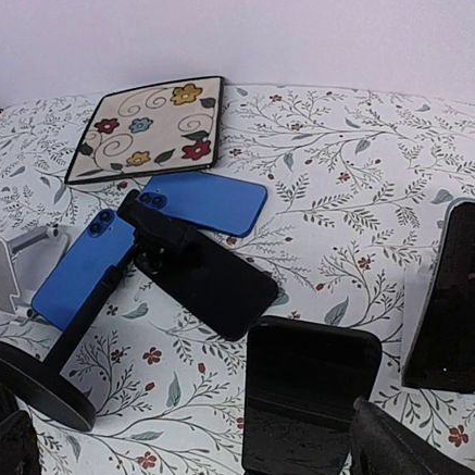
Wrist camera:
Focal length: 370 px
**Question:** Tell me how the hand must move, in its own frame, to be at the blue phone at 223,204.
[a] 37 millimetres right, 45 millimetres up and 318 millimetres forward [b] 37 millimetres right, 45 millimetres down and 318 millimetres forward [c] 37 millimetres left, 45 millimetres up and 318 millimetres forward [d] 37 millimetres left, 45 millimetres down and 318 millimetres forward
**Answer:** b

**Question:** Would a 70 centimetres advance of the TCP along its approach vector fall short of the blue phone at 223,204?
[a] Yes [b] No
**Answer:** b

